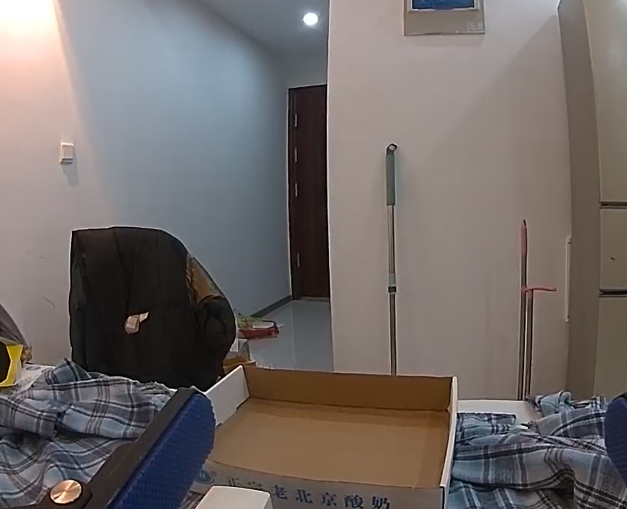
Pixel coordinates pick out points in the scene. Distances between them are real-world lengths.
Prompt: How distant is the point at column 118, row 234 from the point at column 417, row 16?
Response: 1.43m

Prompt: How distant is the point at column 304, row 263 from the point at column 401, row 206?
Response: 3.01m

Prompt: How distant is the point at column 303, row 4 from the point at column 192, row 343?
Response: 2.68m

